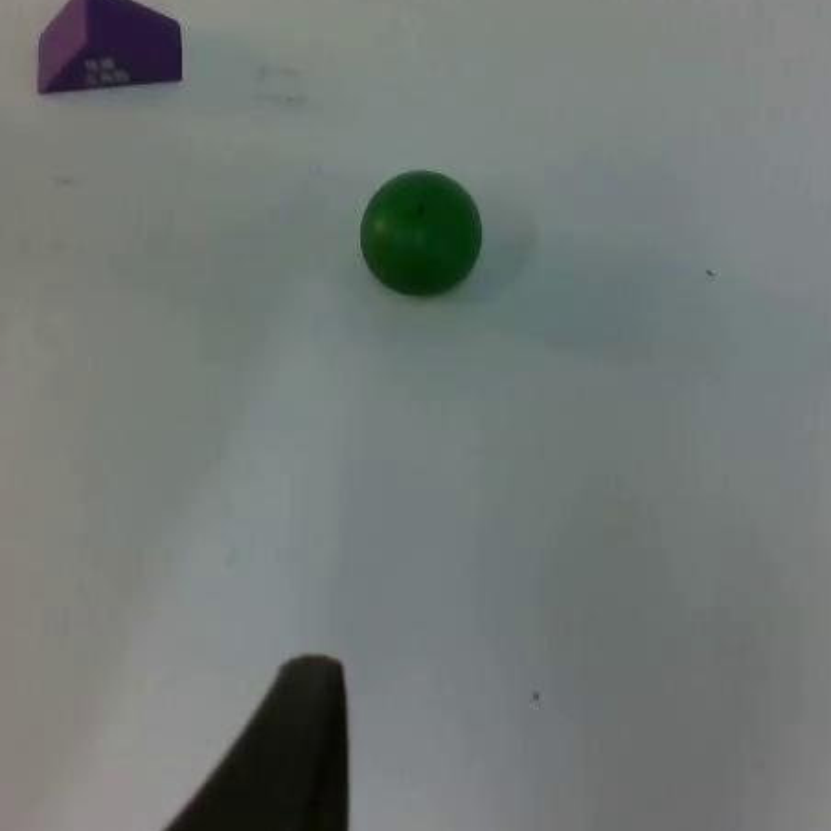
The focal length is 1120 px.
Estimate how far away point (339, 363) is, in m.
0.413
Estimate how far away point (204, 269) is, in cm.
42.9
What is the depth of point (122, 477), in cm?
40.1
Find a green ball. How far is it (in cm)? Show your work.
Pixel: (420, 234)
Edge pixels: (421, 171), (421, 295)
Size in pixels = 295 - 171 = 124 px
Actual size: about 4.3 cm
Depth = focal length * actual size / size in pixels = 1120 * 4.3 / 124 = 38.8 cm
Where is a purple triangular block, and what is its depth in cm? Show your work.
Pixel: (107, 43)
Edge pixels: (39, 37), (181, 37)
Size in pixels = 181 - 39 = 142 px
Actual size: about 5.8 cm
Depth = focal length * actual size / size in pixels = 1120 * 5.8 / 142 = 45.7 cm
